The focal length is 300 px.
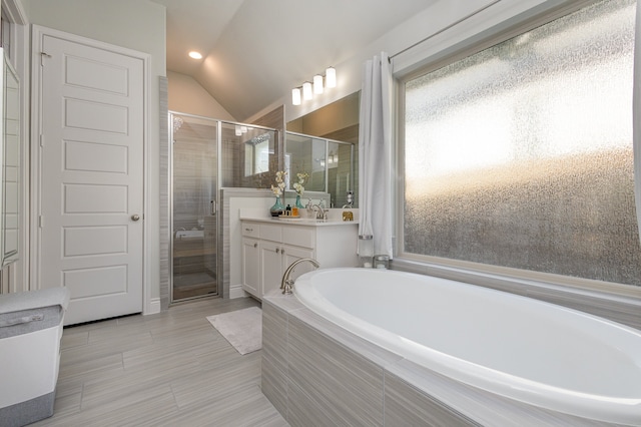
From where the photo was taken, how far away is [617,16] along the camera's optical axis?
1394 mm

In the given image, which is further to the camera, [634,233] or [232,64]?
[232,64]

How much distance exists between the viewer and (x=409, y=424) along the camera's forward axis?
762 millimetres

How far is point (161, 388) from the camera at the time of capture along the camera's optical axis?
5.20 feet

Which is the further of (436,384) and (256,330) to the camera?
(256,330)

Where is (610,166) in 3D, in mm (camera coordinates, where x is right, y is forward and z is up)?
(1371, 1402, 220)

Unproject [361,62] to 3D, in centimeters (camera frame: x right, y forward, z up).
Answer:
(35, 255, 130)

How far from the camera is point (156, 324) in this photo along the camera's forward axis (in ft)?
8.10

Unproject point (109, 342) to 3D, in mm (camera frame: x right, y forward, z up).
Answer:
(-1521, 2139, -928)

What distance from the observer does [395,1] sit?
2119mm

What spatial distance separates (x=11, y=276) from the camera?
2.08 m

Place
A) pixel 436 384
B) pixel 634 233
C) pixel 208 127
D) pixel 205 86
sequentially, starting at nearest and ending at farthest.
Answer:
1. pixel 436 384
2. pixel 634 233
3. pixel 208 127
4. pixel 205 86

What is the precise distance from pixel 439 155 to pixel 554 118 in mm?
697

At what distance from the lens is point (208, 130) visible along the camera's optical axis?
10.6 feet

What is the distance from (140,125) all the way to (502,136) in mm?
2881

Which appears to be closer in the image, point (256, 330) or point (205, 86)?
point (256, 330)

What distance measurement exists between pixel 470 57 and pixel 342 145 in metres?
1.22

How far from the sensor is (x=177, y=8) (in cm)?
289

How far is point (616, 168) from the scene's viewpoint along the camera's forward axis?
4.55ft

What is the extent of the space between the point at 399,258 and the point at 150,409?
1.80 m

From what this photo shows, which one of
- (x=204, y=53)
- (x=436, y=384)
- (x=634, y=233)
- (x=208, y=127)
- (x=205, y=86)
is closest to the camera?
(x=436, y=384)

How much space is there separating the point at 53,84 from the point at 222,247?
6.30 ft

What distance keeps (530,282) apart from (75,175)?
3.30 m
